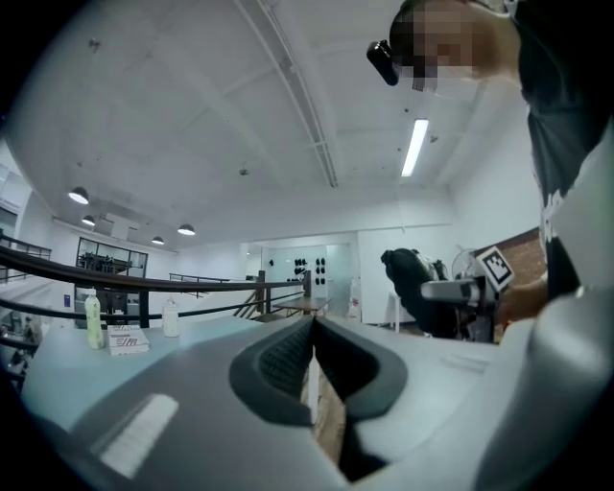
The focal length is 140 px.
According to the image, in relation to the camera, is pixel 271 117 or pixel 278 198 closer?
pixel 271 117

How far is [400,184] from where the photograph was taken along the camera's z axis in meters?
3.28

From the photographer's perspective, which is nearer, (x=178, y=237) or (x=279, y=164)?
(x=279, y=164)

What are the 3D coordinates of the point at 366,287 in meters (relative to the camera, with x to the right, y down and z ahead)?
(1.297, 0.978, 3.214)

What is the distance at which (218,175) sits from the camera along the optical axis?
3290 millimetres

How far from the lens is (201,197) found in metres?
4.03

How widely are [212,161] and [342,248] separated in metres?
5.02

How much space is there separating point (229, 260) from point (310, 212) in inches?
129.47

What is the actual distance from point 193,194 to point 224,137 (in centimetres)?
264.3

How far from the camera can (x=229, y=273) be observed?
461.1 centimetres

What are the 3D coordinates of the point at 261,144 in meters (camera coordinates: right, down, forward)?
(-1.041, -2.109, 2.567)

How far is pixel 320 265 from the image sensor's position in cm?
559.9

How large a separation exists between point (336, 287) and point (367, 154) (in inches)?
174.73

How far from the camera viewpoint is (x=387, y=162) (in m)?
2.86

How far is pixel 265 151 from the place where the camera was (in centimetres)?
277.7

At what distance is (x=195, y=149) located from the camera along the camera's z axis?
2.35 metres

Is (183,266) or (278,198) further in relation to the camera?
(183,266)

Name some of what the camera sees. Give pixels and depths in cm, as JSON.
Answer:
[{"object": "case", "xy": [407, 282], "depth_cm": 20.3}]
